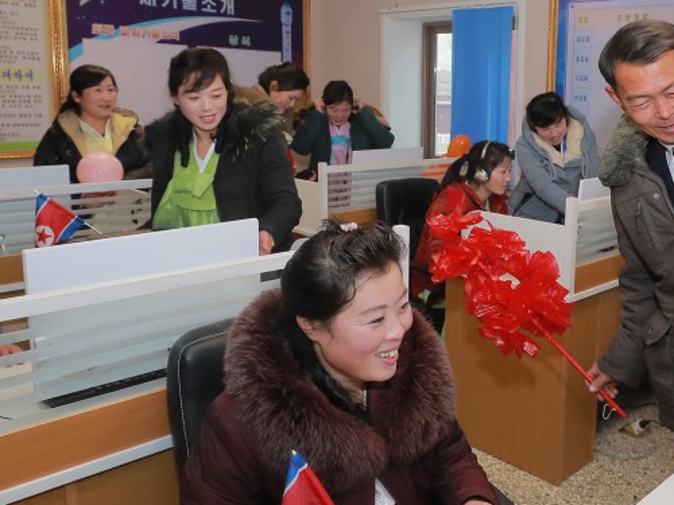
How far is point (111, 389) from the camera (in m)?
1.594
